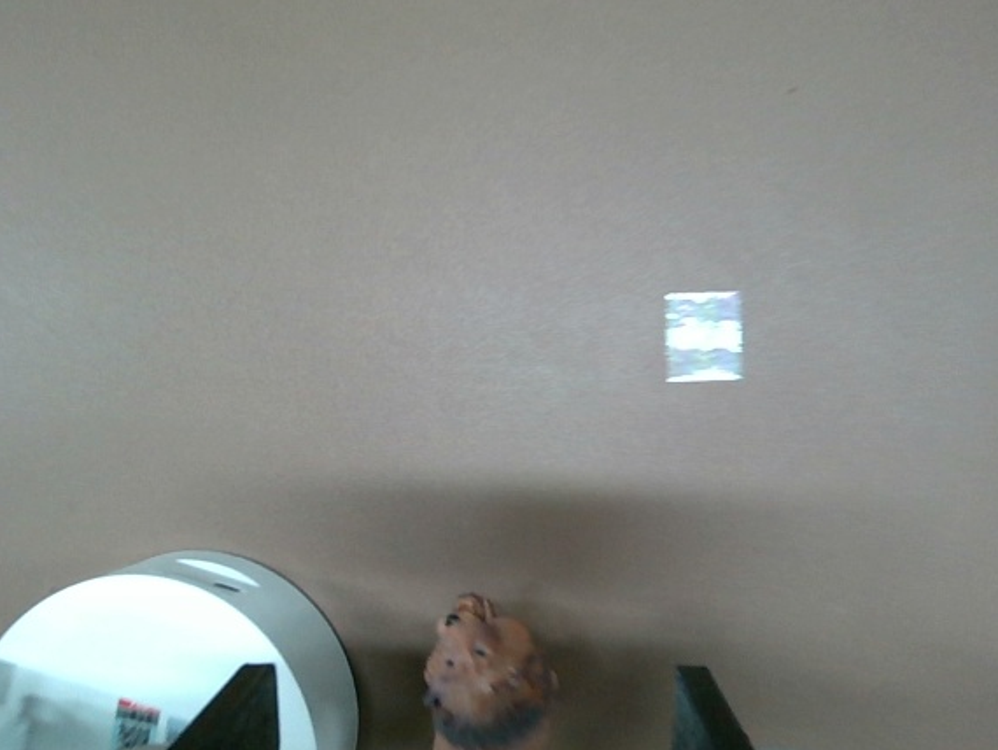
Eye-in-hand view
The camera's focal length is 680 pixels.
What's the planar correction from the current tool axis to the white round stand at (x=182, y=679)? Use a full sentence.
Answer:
The sideways and vertical offset from the gripper's axis to the white round stand at (x=182, y=679) is 95 millimeters to the left and 21 millimeters down.
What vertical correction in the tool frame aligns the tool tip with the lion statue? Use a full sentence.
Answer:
From the hand camera's perspective, the lion statue is offset from the gripper centerline by 9 millimeters down.
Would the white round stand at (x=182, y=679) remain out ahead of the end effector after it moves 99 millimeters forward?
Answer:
No
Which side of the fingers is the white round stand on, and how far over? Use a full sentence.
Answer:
Seen from the wrist camera, the white round stand is offset from the fingertips by 95 millimeters to the left.
